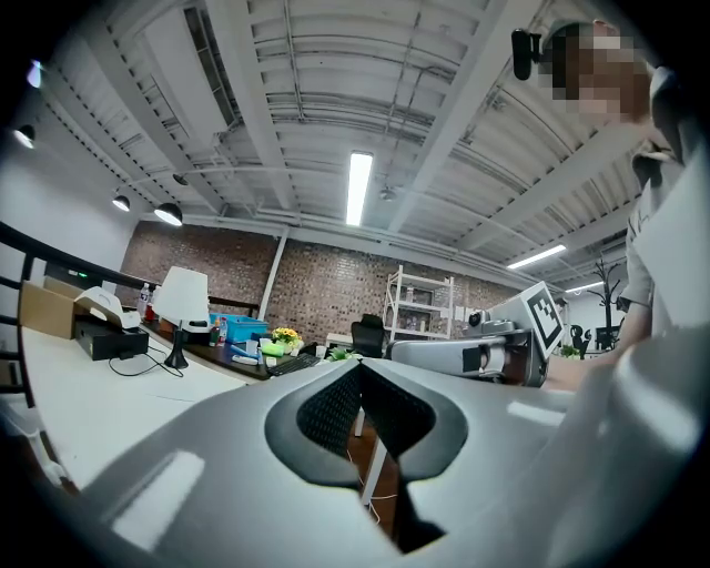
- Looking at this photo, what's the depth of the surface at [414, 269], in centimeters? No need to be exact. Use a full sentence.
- The surface at [414, 269] lies at roughly 334 cm from the camera.
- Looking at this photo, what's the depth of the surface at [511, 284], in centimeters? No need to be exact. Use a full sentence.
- The surface at [511, 284] lies at roughly 355 cm from the camera.
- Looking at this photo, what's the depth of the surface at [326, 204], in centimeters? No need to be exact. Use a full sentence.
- The surface at [326, 204] lies at roughly 298 cm from the camera.
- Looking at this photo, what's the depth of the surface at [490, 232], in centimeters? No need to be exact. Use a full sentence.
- The surface at [490, 232] lies at roughly 231 cm from the camera.
